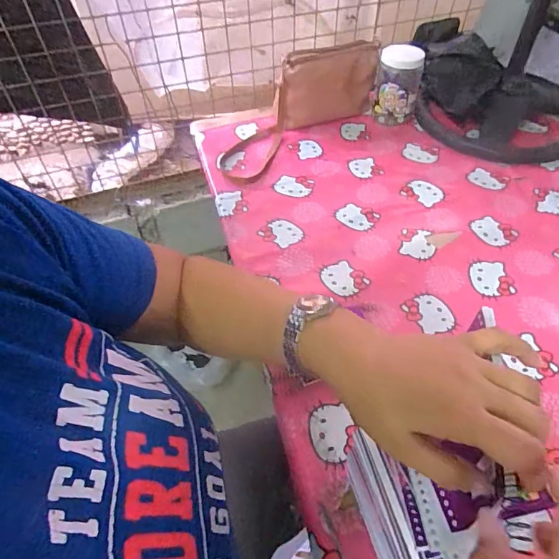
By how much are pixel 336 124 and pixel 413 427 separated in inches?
37.44

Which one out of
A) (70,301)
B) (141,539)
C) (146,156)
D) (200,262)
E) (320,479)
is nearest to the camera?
(141,539)

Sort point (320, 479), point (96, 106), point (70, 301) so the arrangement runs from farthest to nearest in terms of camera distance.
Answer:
point (96, 106) > point (320, 479) > point (70, 301)

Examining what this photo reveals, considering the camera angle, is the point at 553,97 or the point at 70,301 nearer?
the point at 70,301

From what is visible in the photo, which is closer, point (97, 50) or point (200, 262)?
point (200, 262)

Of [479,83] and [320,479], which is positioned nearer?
[320,479]

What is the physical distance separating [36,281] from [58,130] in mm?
917

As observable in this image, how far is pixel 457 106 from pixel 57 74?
0.919m

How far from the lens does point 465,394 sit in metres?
0.249

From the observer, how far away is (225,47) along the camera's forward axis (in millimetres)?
1010

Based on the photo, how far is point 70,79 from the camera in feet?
3.103

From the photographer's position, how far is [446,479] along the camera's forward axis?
0.254 metres

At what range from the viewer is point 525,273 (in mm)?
747

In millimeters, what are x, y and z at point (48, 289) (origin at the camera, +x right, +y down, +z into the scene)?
(-142, 6, 263)

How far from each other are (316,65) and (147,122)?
0.437 meters

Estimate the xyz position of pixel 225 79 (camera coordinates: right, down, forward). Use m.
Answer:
(-0.135, -0.497, 1.057)

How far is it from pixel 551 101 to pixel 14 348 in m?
1.243

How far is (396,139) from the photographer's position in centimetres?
103.3

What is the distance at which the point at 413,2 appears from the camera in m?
1.061

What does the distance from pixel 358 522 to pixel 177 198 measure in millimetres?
967

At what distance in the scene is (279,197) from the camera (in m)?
0.895

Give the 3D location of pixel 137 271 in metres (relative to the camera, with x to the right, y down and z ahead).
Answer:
(-0.117, -0.007, 0.351)

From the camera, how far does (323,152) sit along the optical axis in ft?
3.272
